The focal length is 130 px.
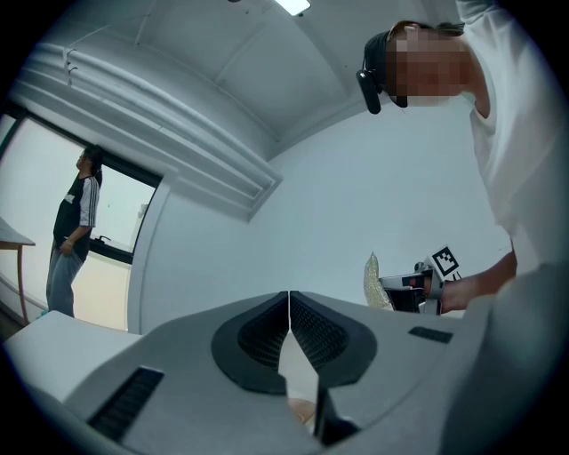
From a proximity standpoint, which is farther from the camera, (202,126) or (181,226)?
(181,226)

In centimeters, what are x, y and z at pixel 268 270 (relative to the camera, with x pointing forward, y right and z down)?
(114.1, -15.6, 38.8)

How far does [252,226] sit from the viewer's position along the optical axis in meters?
1.529

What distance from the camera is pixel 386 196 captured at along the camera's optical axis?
2.287 ft

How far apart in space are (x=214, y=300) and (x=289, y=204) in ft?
4.022

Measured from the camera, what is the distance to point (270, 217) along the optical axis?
135.1 centimetres

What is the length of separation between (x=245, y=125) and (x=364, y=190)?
1.757 m

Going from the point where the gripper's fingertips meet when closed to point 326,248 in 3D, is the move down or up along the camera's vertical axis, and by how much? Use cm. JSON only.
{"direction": "down", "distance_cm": 9.2}

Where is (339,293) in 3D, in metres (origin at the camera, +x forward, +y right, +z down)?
(0.710, 0.312, 0.395)

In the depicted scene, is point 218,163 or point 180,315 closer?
point 180,315

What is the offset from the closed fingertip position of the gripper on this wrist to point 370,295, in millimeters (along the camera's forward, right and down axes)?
(126, 168, 91)

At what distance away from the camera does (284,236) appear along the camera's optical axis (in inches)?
45.13

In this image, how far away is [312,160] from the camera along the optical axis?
4.002 ft

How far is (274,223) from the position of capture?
128.6cm

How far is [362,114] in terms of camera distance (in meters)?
0.982

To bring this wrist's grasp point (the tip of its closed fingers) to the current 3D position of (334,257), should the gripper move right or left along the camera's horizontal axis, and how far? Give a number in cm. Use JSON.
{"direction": "right", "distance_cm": 29.9}

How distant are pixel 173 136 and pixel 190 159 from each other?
0.290 m

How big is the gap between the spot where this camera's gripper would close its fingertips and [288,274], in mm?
935

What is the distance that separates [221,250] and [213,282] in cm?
34.0

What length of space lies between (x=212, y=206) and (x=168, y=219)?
0.447 metres

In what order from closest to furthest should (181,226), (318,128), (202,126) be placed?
(202,126) < (181,226) < (318,128)

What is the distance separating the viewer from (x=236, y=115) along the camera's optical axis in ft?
4.753

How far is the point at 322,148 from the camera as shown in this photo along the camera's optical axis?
1188mm

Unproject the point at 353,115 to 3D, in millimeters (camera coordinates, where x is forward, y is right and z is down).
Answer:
(1118, 733, -1214)

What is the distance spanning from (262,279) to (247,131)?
1.878 meters

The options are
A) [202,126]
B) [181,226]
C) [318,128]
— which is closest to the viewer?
[202,126]
